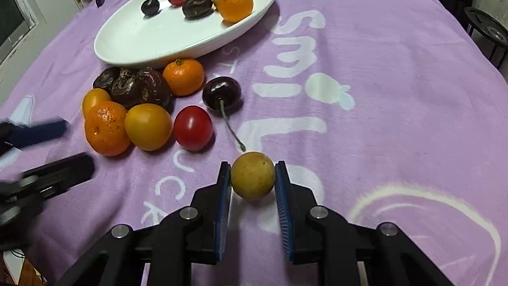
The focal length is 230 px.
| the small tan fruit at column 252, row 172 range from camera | 10.9 cm |
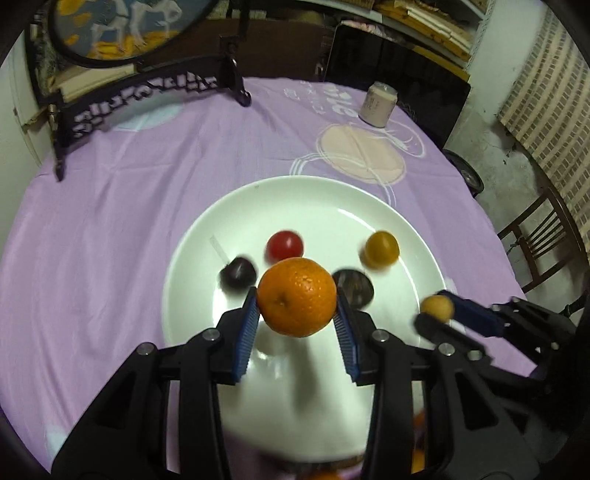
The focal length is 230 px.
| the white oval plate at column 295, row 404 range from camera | 14.0 cm |
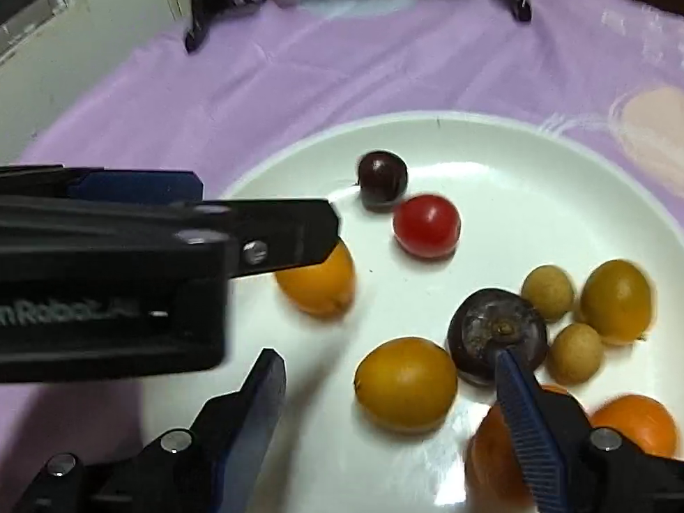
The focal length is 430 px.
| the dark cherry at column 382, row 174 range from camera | 21.3 cm |
